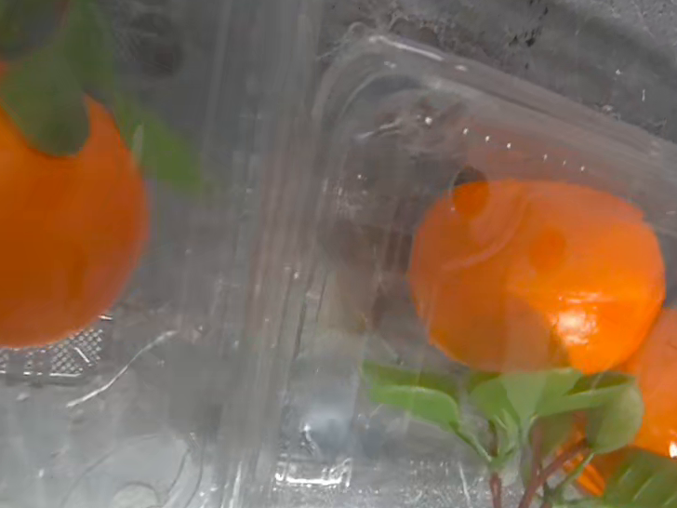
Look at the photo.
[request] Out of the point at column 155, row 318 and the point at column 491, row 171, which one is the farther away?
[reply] point at column 491, row 171
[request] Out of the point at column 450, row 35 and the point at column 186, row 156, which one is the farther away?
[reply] point at column 450, row 35
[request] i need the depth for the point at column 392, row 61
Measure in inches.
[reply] 7
